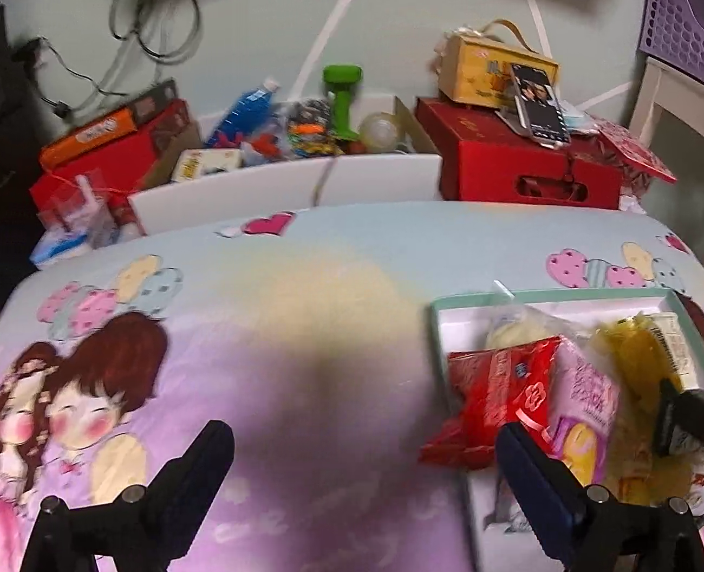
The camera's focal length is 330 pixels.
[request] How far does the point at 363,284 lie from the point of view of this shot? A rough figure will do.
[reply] 29 centimeters
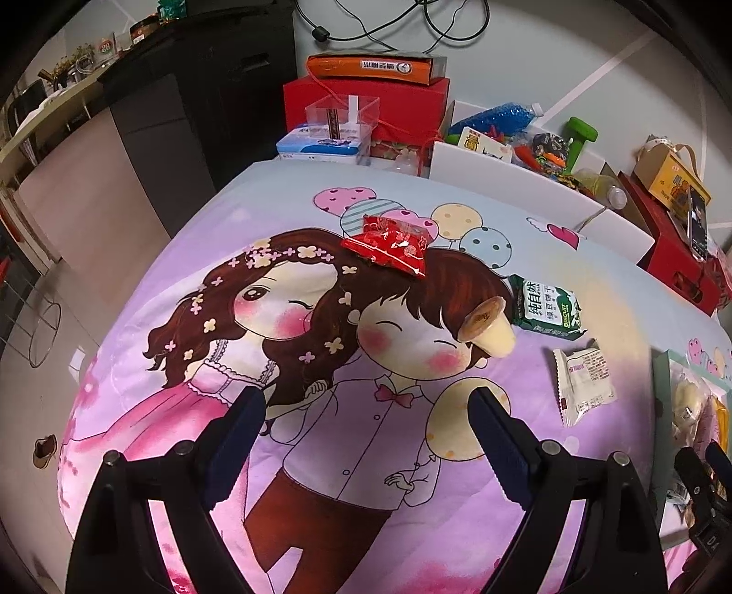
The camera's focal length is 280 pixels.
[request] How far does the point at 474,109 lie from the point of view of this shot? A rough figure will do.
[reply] 49 centimeters
